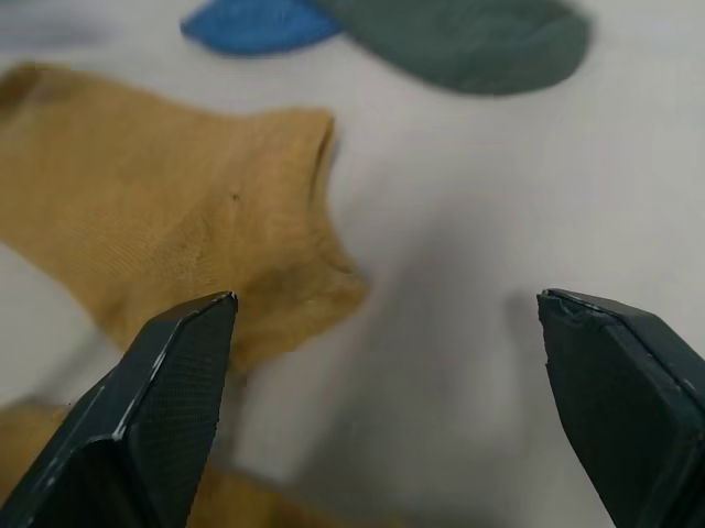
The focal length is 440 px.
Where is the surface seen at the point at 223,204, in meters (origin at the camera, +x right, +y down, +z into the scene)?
(-0.038, -0.018, 0.133)

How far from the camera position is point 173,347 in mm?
69

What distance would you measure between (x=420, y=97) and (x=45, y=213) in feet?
0.45

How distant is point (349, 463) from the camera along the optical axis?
97mm

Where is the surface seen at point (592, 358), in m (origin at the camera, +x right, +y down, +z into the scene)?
(0.044, 0.017, 0.077)

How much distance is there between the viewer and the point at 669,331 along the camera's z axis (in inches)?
2.76

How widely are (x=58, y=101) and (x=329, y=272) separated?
0.433 feet

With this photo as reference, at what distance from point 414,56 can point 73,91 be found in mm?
136

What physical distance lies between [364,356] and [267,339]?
1.00 inches

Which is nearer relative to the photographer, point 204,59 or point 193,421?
point 193,421

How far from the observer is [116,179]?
142 mm

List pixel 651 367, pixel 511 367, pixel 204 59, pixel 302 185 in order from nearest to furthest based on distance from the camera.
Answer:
pixel 651 367 < pixel 511 367 < pixel 302 185 < pixel 204 59

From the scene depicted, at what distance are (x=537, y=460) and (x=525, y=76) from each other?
0.456 ft

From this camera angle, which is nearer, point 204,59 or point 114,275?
point 114,275

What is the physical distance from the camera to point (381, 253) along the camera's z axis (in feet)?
0.41

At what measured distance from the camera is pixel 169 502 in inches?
2.55

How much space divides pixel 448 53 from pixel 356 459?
155 mm

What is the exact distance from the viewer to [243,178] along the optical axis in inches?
5.47

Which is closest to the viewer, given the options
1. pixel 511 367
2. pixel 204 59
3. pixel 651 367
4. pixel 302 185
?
pixel 651 367

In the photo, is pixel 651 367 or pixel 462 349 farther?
pixel 462 349

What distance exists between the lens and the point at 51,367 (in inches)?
4.39

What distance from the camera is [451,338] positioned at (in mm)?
111

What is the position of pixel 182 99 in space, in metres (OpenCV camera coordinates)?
(-0.064, -0.064, 0.168)
